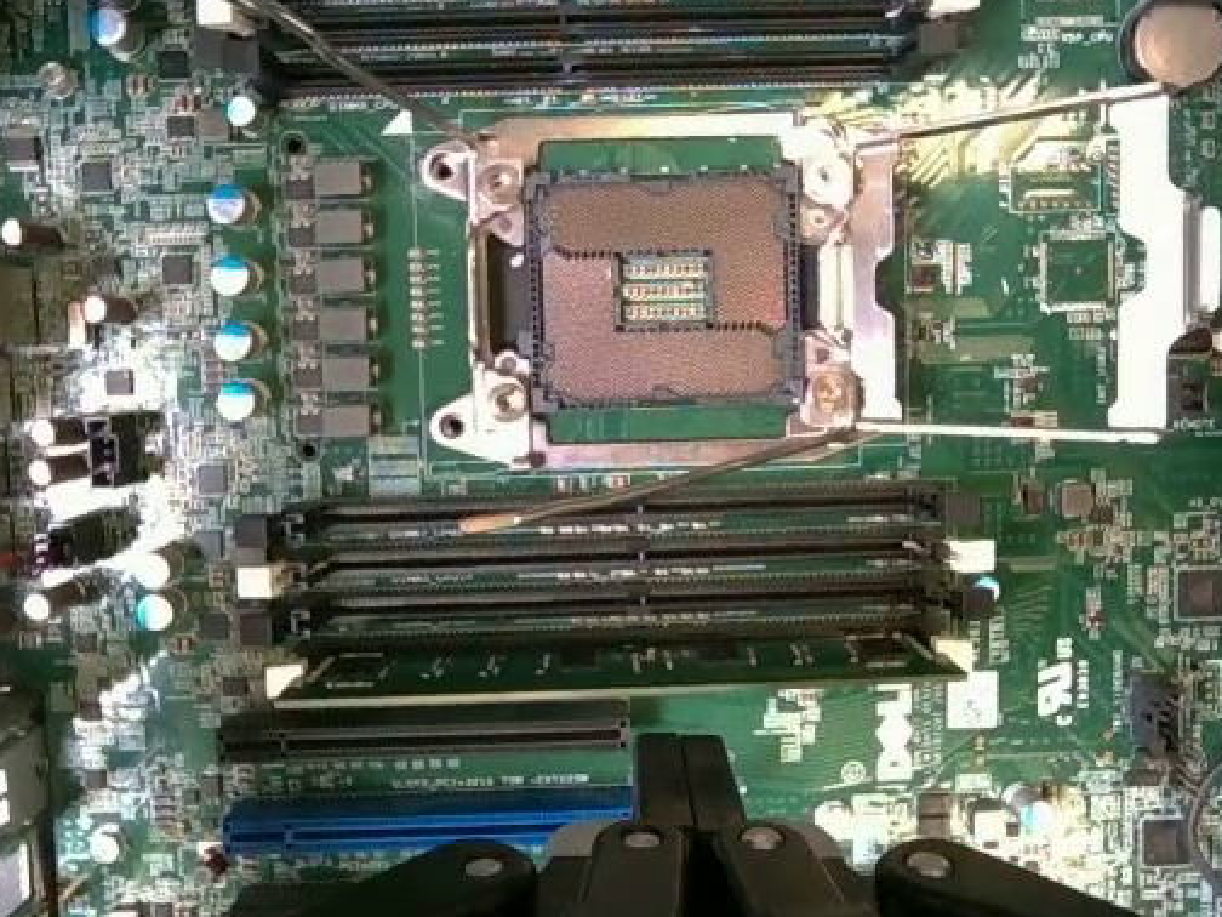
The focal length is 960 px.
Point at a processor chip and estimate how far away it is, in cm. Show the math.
Pixel: (667, 275)
Endpoints: (534, 292), (795, 287)
Size in the image = √((795 − 534)² + (292 − 287)²) = 261 px
Actual size ≈ 5.7 cm
Depth = focal length × actual size / size in the image = 960 × 5.7 / 261 = 21.0 cm
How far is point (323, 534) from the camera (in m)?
0.210
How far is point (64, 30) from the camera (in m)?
0.205
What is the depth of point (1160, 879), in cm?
22.0
